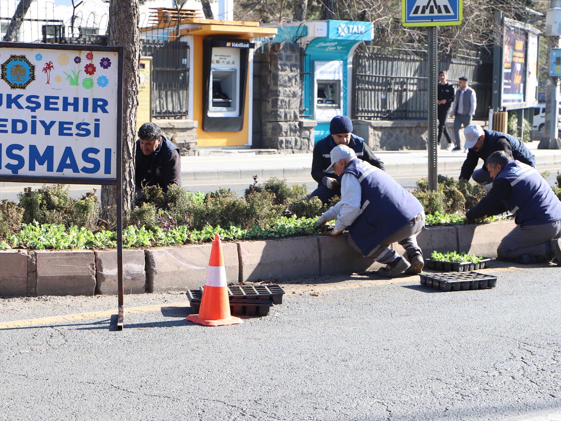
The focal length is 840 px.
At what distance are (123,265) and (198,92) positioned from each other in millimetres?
14083

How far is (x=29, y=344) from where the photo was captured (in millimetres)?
5010

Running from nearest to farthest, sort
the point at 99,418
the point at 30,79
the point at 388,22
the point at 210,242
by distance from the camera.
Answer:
1. the point at 99,418
2. the point at 30,79
3. the point at 210,242
4. the point at 388,22

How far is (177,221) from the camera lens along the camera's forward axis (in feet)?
24.1

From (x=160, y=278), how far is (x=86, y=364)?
5.88ft

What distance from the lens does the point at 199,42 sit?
19641mm

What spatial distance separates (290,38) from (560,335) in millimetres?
16591

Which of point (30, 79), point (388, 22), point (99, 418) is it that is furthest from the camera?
point (388, 22)

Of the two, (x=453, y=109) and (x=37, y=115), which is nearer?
(x=37, y=115)

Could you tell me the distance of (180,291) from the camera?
6494mm

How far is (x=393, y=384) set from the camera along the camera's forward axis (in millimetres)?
4481

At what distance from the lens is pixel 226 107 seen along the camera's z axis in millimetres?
20603

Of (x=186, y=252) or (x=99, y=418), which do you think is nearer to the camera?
(x=99, y=418)

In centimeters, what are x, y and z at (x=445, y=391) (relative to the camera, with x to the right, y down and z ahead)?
(86, 94, 440)

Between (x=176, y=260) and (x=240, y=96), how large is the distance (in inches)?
562

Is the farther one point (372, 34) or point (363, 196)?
point (372, 34)

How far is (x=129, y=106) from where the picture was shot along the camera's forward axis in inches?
288

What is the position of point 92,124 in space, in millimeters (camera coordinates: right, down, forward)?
(-1285, -590, 5706)

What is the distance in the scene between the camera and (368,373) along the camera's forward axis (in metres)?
4.66

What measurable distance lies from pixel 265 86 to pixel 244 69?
0.95 m

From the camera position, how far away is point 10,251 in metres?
6.09

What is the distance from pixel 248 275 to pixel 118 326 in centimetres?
164

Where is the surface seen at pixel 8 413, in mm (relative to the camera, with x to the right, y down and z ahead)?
(-1276, 953, 3894)
